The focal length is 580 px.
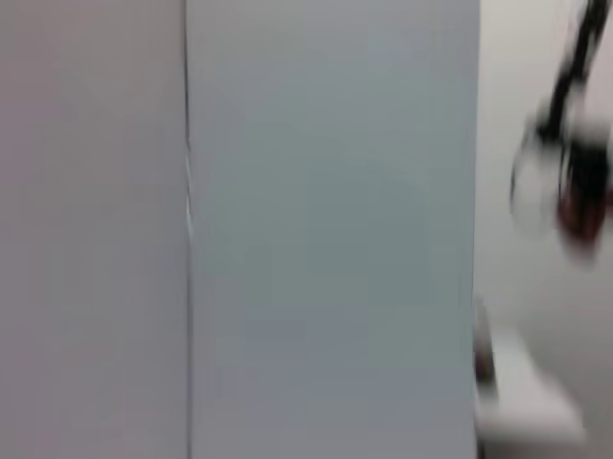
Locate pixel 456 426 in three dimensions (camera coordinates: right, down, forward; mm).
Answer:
(212, 265, 798)

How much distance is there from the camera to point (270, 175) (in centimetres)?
80.8

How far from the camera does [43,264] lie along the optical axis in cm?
54.0

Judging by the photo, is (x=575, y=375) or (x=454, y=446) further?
(x=575, y=375)

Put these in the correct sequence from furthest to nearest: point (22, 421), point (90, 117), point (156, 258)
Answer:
point (156, 258) > point (90, 117) > point (22, 421)

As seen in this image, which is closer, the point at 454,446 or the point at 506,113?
the point at 454,446

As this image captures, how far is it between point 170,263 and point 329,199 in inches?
9.20

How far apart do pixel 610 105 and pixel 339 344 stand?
1.35m

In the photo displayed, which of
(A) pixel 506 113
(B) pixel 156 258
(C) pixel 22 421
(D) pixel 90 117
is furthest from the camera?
(A) pixel 506 113

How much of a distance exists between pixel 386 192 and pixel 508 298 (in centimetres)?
141.1

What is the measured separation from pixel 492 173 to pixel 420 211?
1291 mm

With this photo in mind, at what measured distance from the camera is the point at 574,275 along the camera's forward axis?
1982 mm

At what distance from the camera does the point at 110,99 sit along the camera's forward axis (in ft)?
2.14

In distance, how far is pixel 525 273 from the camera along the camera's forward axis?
201.3 cm

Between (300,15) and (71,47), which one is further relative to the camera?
(300,15)

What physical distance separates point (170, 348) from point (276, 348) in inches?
5.87

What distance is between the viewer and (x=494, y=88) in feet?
6.29

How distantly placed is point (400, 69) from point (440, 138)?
10.3 centimetres

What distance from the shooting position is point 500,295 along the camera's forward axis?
80.08 inches

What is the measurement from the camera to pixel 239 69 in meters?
0.79

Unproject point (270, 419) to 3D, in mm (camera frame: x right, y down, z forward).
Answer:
(-43, 273, 851)

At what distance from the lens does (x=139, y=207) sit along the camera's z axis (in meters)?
0.71

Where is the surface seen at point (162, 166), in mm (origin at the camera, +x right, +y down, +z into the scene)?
(-182, -86, 772)
